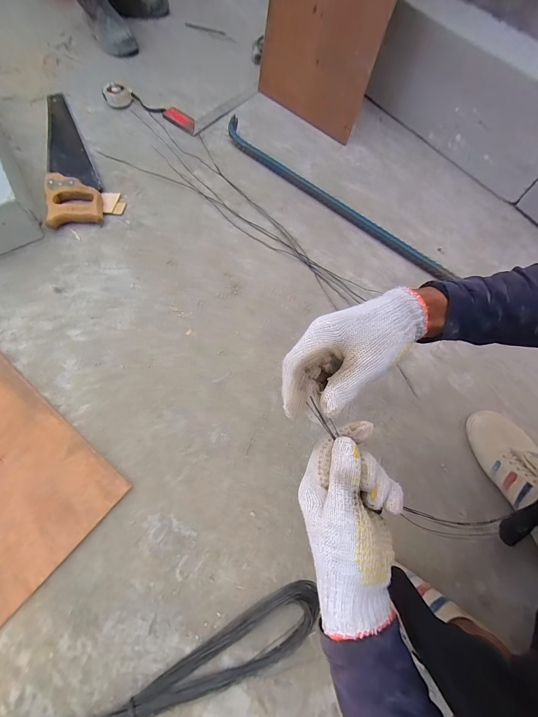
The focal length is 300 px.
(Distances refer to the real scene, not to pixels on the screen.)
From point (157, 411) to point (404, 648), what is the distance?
0.45 meters

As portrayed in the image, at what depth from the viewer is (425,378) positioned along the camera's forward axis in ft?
1.77

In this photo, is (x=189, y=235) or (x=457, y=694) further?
(x=189, y=235)

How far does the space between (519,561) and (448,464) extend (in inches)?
6.50

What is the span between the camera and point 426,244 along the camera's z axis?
0.65 meters

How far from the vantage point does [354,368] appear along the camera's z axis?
257 mm

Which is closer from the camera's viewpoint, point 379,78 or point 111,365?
point 111,365

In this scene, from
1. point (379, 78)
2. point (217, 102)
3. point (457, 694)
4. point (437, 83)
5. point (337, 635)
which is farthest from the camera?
point (217, 102)

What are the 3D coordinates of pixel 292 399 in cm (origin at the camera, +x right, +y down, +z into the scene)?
(2.0, 3.5, 25.4)

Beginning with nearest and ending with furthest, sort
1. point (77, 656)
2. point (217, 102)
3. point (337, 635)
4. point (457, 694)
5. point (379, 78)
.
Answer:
point (457, 694) → point (337, 635) → point (77, 656) → point (379, 78) → point (217, 102)

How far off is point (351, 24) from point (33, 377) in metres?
1.11

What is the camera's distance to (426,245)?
64.1 cm

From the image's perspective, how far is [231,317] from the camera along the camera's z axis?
606 millimetres

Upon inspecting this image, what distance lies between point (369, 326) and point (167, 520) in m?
0.43

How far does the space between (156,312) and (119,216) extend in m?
0.28

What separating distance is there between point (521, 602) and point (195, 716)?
0.47m

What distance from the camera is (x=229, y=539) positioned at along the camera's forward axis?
467 millimetres

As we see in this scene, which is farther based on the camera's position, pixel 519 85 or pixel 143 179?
pixel 143 179

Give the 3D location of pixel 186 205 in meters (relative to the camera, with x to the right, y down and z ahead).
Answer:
(-0.199, -0.368, 0.719)

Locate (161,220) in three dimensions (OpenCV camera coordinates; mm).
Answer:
(-251, -323, 702)

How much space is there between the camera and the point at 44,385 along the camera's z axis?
1.823 feet

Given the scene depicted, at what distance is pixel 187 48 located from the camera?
3.130 ft

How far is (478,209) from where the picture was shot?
2.228 ft
